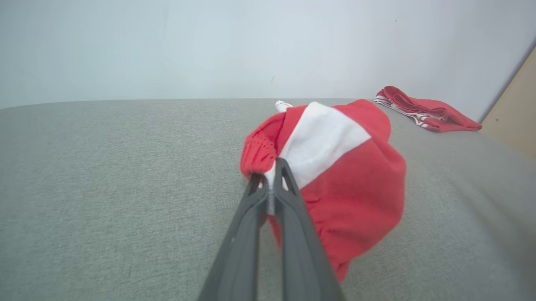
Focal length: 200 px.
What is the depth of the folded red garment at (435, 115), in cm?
45.9
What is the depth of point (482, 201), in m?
0.266
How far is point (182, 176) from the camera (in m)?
0.220
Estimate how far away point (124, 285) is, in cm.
14.2
